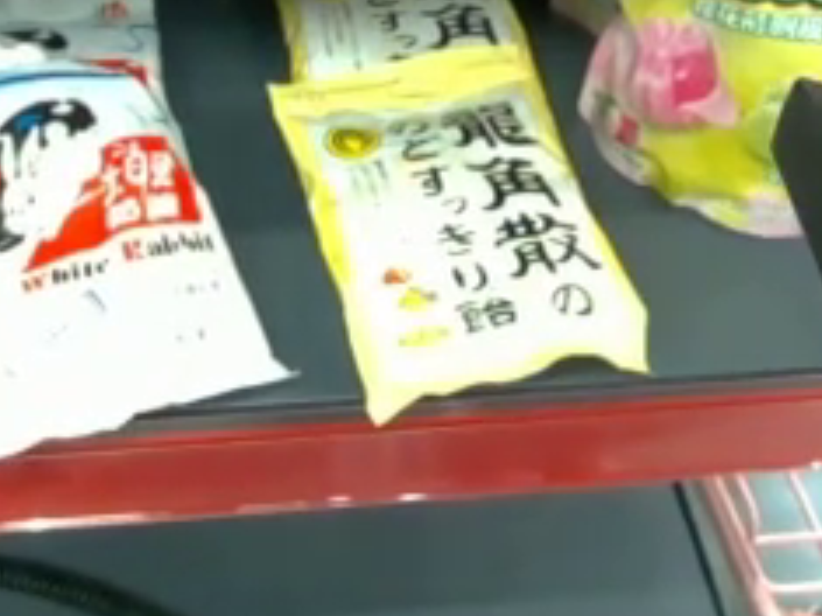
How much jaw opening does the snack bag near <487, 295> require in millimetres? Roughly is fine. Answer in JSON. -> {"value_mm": 118}
